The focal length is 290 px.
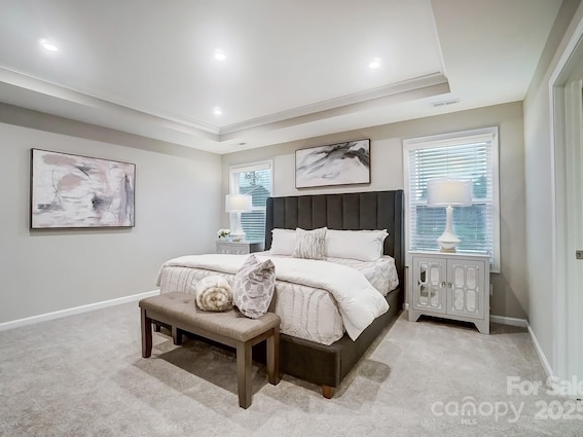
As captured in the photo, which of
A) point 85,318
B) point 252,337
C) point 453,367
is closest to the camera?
point 252,337

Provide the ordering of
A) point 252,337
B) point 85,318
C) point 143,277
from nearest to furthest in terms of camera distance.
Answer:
point 252,337, point 85,318, point 143,277

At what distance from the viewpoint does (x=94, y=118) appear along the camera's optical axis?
366 cm

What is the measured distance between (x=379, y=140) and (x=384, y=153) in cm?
20

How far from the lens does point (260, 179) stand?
5.33 meters

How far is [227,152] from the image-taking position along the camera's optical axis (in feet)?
18.5

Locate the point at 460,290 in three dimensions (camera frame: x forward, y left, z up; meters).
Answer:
(3.18, -1.79, -0.77)

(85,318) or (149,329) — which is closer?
(149,329)

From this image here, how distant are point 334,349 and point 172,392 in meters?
1.17

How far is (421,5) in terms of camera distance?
200 cm

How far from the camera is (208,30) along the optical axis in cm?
223

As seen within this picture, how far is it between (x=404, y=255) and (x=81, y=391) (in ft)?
11.5

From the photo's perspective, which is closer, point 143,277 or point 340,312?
point 340,312

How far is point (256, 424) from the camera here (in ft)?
5.59

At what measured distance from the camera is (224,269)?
268cm

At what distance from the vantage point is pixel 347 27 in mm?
2233

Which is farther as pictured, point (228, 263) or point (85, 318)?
point (85, 318)

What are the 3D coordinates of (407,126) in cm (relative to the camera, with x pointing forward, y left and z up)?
(390, -152, 120)

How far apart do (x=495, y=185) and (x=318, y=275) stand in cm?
252

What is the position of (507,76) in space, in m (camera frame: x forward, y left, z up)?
(2.73, -1.96, 1.29)

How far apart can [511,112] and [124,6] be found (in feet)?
12.5

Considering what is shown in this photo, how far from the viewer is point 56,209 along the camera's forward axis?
350 centimetres

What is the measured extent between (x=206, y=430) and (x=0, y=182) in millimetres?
3452
